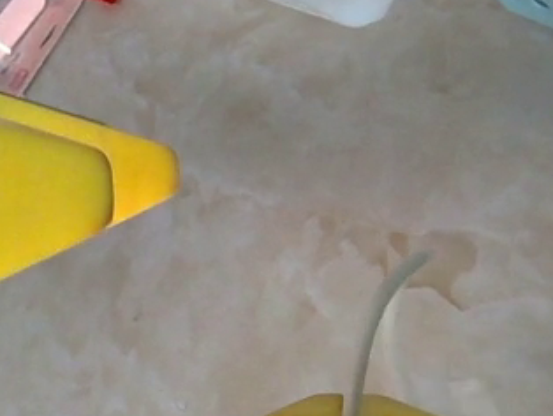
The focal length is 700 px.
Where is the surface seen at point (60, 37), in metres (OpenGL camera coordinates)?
(-0.154, 0.122, -0.505)

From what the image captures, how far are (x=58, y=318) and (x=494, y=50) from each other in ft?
0.86

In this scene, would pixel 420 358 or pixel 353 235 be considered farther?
pixel 353 235

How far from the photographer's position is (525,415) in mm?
224

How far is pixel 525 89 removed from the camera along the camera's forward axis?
10.49 inches

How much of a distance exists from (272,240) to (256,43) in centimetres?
12.0

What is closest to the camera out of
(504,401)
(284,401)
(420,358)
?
(504,401)

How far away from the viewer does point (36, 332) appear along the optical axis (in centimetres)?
39.2

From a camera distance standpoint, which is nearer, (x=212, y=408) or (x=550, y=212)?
(x=550, y=212)

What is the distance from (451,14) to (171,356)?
0.20 metres

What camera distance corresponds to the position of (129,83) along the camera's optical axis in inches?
17.00

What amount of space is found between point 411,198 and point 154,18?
0.24 meters

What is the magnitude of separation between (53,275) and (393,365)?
22.2 cm

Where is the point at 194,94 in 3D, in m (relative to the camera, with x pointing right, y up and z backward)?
(-0.045, 0.064, -0.390)

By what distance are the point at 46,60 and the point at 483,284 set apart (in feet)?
1.23

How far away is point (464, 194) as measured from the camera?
10.49 inches

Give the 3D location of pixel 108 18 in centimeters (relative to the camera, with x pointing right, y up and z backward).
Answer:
(-11.4, 13.0, -47.8)

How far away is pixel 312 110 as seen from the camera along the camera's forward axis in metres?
0.33

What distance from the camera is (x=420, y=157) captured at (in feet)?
0.94

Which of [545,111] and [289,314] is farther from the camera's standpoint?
[289,314]

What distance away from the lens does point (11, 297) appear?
41.8 centimetres

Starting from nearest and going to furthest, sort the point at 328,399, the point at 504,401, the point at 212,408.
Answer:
1. the point at 328,399
2. the point at 504,401
3. the point at 212,408

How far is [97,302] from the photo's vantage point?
1.218 ft
